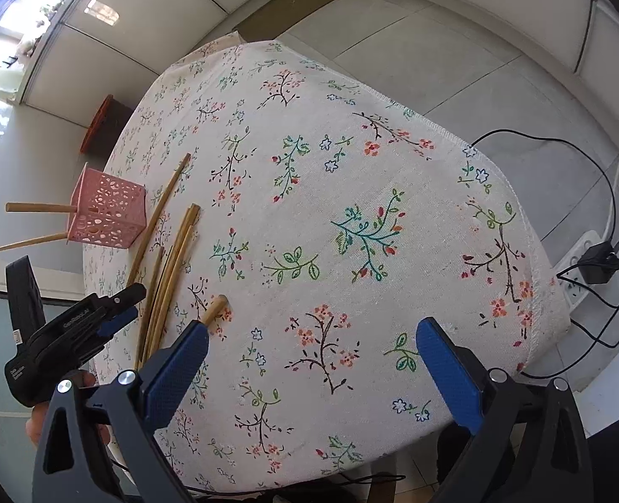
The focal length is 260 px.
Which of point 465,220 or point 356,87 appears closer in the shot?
point 465,220

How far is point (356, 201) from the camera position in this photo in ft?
0.50

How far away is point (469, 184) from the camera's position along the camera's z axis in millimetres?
135

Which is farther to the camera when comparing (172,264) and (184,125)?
(184,125)

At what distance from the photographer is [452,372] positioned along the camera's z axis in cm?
7.5

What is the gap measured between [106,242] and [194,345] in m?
0.29

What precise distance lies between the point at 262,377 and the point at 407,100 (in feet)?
1.63

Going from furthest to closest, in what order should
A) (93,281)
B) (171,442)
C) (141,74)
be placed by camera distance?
(141,74) > (93,281) > (171,442)

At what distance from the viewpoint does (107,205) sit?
0.767 ft

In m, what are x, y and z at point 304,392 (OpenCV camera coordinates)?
(-0.004, 0.091, 0.150)

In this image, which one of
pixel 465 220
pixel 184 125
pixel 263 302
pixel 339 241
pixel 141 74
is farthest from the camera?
pixel 141 74

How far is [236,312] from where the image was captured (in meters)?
0.19

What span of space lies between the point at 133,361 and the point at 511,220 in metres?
0.42

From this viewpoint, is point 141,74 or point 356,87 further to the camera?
point 141,74

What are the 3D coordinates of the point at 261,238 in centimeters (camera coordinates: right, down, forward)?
(-3.4, -0.9, 18.3)

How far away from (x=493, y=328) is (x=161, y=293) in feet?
0.91

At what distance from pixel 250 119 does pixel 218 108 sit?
69 mm

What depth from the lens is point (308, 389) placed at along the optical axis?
0.15m

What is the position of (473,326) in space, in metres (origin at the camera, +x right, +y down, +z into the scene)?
(0.085, 0.039, 0.111)

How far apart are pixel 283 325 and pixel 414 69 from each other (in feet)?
1.77

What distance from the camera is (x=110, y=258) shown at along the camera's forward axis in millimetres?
341

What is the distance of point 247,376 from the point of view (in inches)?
6.80

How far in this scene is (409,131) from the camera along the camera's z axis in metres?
0.16
